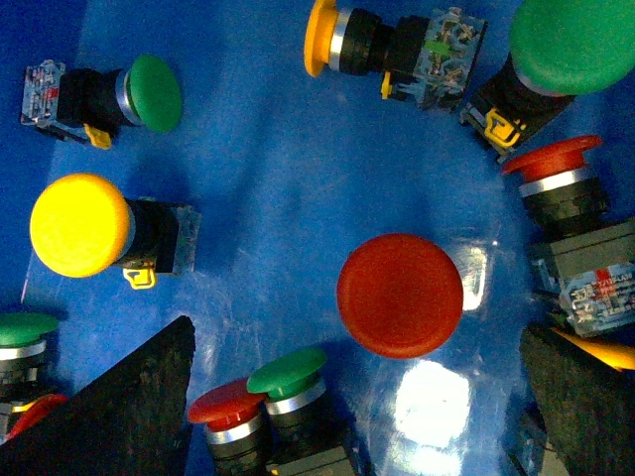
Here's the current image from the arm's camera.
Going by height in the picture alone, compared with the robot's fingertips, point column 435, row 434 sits lower.
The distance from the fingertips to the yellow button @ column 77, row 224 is 108 mm.
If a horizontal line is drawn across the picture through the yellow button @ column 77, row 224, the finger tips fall below it.
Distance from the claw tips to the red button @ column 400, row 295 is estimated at 25 mm.
